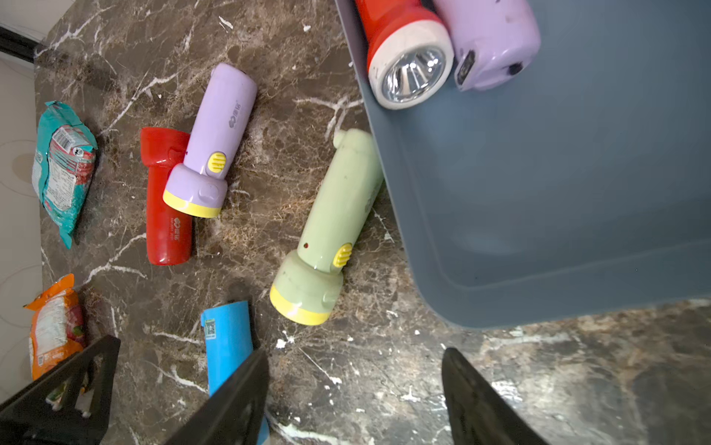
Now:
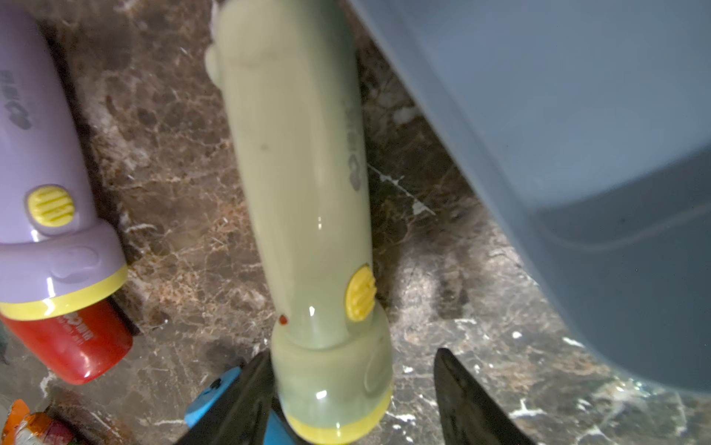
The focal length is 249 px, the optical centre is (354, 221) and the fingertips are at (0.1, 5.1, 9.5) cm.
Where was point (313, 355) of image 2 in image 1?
[309, 268]
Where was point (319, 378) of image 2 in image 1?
[308, 282]
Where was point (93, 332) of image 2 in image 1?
[180, 237]
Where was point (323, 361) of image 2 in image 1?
[313, 274]
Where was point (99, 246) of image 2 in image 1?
[221, 190]
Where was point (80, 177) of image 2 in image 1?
[232, 155]
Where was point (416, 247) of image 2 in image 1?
[379, 257]
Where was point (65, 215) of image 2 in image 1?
[219, 168]
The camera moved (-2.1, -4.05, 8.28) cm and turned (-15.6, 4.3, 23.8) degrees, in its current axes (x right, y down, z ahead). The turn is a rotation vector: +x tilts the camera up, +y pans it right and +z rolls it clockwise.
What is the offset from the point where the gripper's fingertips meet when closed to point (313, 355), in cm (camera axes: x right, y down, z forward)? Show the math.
Match in image 1: (309, 268)
Lens distortion: small
Without the rotation = (309, 268) rotated by (15.6, -4.3, -23.8) degrees = (300, 220)
Shift in y = 220 - 355 = -135 px
Pixels from centre = 220 - 221 = -1 px
Depth = (focal length · move down - pixels from centre · move ahead) / shift = (249 · (-4.05) - (-1) · 8.28) / (-135) = (-1008.45 - (-8.28)) / (-135) = -1000.17 / (-135) = 7.4 cm
Right of the camera ≈ -1.2 cm
Down from the camera ≈ 3.7 cm
From the fingertips = (right, down, depth) - fingertips = (-1.2, 3.7, 7.4) - (0.1, 5.1, 9.5) = (-1.3, -1.4, -2.1) cm
Between the fingers? no
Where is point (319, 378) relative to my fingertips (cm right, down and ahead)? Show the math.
Match in image 1: (308, 282)
Lens distortion: small
Without the rotation = (308, 282) rotated by (15.6, -4.3, -23.8) degrees = (305, 232)
Shift in y = 232 - 378 = -146 px
Pixels from centre = 232 - 221 = 11 px
Depth = (focal length · move down - pixels from centre · move ahead) / shift = (249 · (-4.05) - 11 · 8.28) / (-146) = (-1008.45 - 91.08) / (-146) = -1099.53 / (-146) = 7.5 cm
Right of the camera ≈ -1.1 cm
Down from the camera ≈ 4.4 cm
From the fingertips = (right, down, depth) - fingertips = (-1.1, 4.4, 7.5) - (0.1, 5.1, 9.5) = (-1.2, -0.7, -2.0) cm
Between the fingers? maybe
